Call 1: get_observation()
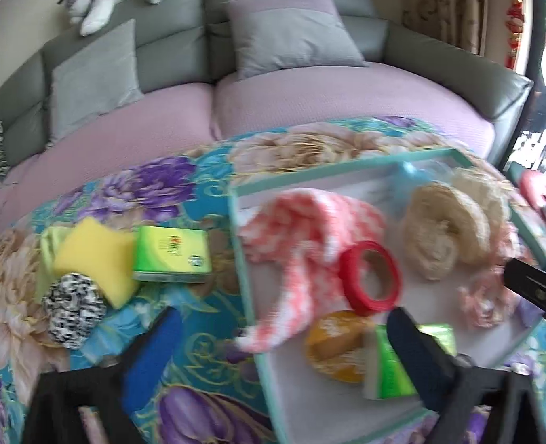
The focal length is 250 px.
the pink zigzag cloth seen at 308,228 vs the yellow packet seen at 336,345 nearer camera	the yellow packet
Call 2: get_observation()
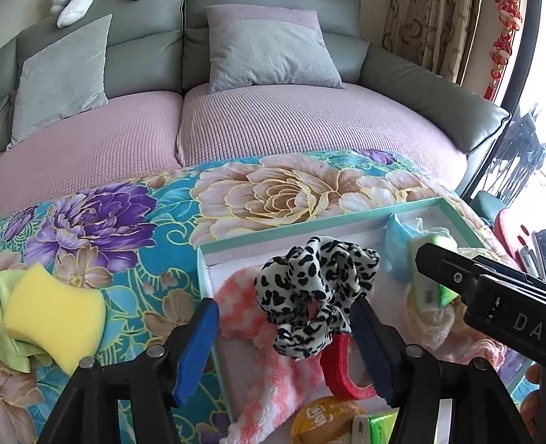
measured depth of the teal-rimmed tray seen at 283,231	21 centimetres
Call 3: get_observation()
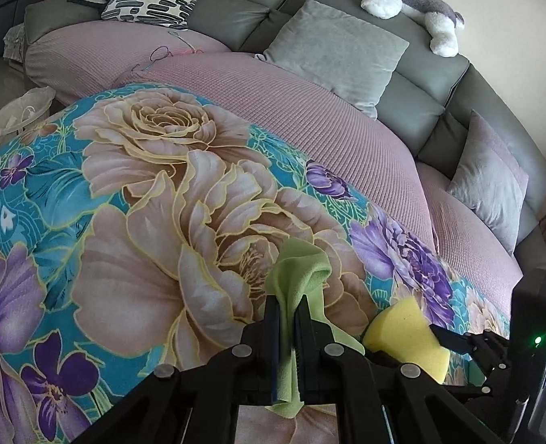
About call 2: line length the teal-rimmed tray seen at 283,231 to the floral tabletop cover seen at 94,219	23 centimetres
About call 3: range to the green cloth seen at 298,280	11 centimetres
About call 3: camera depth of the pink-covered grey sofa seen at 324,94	58 centimetres
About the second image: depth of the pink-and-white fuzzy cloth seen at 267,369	13 centimetres
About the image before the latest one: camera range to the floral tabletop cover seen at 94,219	24 centimetres
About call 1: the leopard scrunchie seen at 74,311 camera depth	15 centimetres
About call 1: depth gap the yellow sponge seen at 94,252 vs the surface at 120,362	13 centimetres
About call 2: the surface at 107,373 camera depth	6 centimetres
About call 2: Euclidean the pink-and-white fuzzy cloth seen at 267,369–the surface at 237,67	69 centimetres
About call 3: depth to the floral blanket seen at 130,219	17 centimetres
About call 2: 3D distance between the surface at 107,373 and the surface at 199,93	75 centimetres
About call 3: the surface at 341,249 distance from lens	25 centimetres
